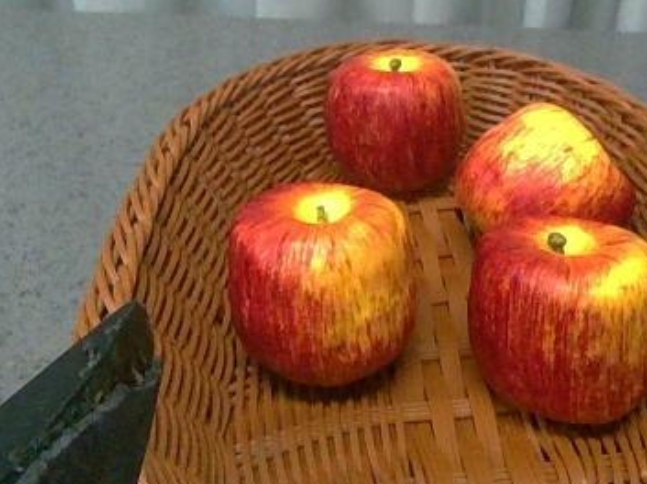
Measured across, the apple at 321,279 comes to 63mm.
